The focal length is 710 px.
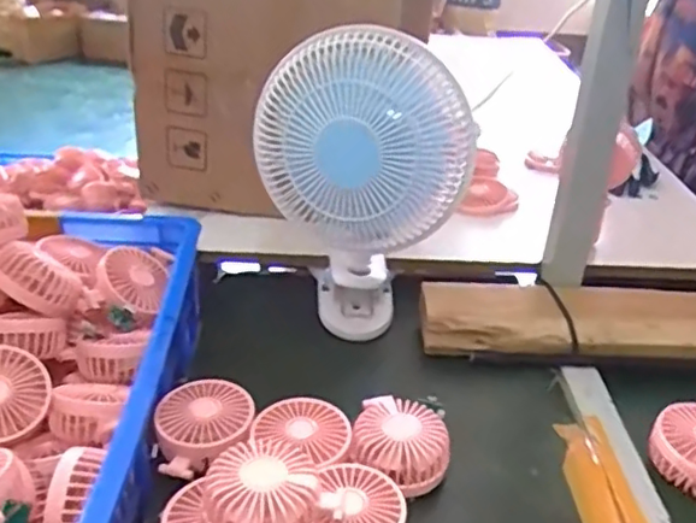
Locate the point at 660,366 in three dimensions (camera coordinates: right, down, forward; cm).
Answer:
(33.7, 11.4, 76.4)

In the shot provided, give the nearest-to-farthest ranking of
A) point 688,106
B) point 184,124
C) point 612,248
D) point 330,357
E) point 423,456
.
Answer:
point 423,456, point 330,357, point 184,124, point 612,248, point 688,106

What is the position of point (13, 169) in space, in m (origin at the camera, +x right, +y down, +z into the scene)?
(-0.823, -0.227, 1.747)

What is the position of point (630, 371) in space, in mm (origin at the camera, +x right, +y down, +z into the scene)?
(304, 119, 764)

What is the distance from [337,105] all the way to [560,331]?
343 millimetres

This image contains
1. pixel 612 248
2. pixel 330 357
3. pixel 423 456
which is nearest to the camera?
pixel 423 456

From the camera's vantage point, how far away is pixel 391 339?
2.649ft

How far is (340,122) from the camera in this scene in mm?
627

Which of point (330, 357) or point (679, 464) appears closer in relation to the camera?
point (679, 464)

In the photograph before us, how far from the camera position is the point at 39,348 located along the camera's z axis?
2.299ft

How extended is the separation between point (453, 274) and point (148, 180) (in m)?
0.400

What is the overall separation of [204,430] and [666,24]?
38.49 inches

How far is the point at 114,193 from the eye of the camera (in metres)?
1.665

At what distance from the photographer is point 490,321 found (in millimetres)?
764

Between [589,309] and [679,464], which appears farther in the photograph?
[589,309]

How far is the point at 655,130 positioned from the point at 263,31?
2.378ft

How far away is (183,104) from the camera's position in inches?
33.61

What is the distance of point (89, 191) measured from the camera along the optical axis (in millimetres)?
1666

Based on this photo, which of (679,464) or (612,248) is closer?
(679,464)

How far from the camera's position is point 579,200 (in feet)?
2.491

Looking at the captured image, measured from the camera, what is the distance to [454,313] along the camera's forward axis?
2.529ft

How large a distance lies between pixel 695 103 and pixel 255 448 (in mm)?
940

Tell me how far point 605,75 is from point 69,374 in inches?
24.13
